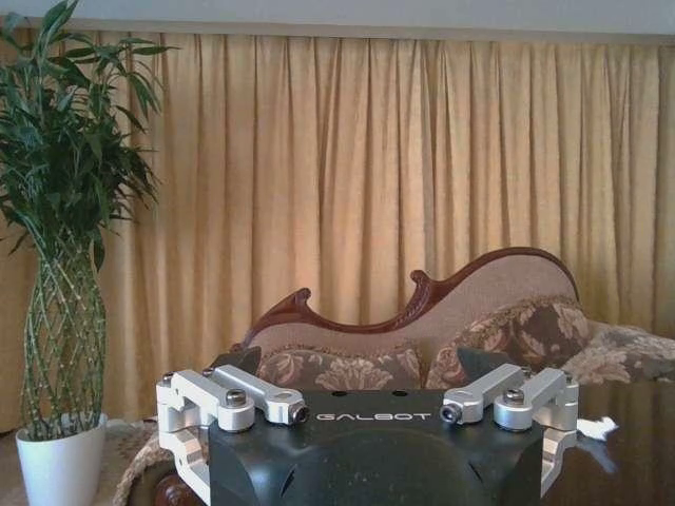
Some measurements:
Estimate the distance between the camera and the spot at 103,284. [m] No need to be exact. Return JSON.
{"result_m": 2.4}

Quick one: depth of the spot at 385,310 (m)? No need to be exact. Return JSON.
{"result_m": 2.5}

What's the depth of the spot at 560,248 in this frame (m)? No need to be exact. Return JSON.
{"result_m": 2.6}

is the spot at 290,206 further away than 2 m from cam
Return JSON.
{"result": true}

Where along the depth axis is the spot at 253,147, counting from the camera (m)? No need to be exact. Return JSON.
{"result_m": 2.5}

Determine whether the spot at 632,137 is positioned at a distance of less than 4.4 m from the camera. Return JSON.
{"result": true}

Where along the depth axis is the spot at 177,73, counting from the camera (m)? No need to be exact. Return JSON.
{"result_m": 2.4}

